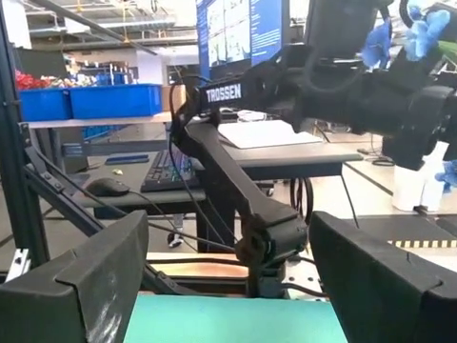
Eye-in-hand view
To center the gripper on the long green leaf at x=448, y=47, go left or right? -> right
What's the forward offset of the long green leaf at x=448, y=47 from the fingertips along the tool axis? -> about 14.2 cm
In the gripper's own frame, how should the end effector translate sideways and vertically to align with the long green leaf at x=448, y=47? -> right by 16.6 cm and up by 6.3 cm
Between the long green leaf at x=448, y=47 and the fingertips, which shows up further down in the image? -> the fingertips
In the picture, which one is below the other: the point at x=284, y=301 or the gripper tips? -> the point at x=284, y=301
